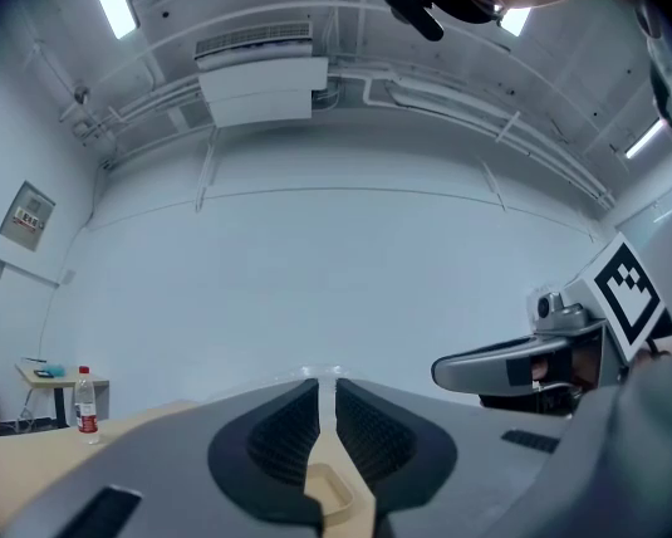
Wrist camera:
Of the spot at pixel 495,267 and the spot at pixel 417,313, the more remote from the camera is the spot at pixel 495,267.
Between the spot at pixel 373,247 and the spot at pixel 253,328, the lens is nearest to the spot at pixel 253,328.
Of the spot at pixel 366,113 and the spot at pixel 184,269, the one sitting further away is the spot at pixel 366,113.
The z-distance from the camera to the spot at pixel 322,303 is 102.6 cm.
